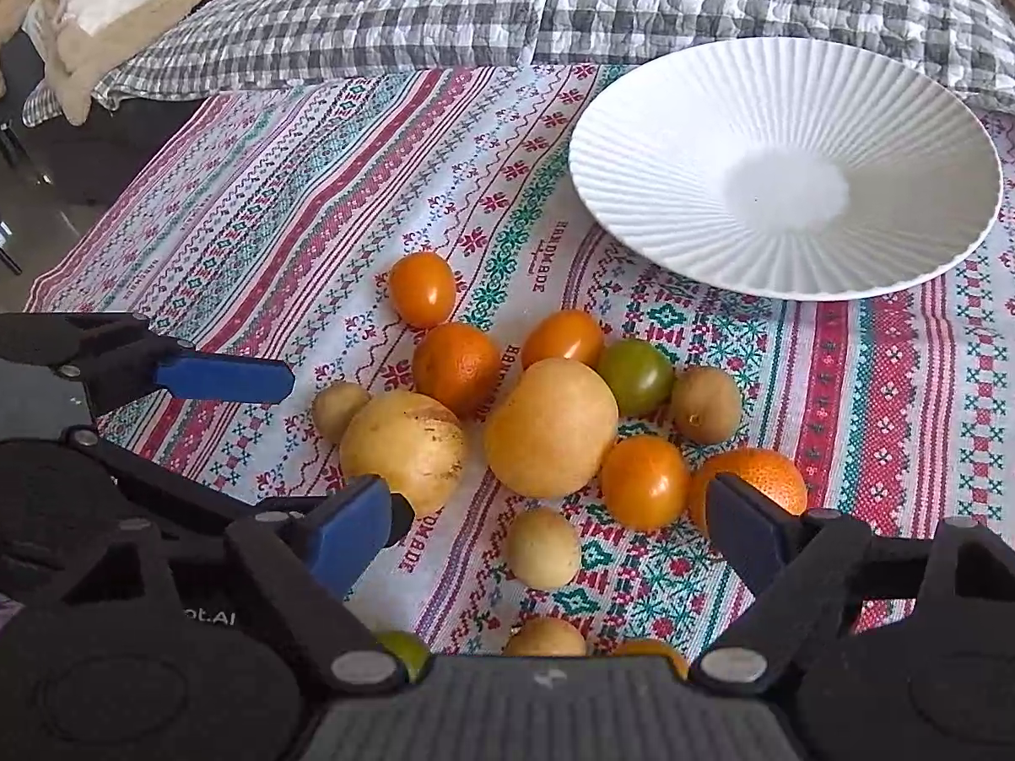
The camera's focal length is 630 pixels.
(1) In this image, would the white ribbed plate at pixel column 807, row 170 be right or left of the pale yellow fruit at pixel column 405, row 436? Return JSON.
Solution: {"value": "right"}
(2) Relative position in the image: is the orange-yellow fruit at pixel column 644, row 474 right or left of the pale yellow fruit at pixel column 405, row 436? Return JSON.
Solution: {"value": "right"}
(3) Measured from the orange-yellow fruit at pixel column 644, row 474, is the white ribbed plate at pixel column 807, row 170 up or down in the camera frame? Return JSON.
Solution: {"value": "up"}
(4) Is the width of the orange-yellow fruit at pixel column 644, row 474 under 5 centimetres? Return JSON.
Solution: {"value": true}
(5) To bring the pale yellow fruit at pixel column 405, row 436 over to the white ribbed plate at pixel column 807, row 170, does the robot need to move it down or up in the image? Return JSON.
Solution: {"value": "up"}
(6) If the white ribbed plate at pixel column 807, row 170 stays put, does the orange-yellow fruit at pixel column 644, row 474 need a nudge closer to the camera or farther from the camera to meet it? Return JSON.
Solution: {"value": "farther"}
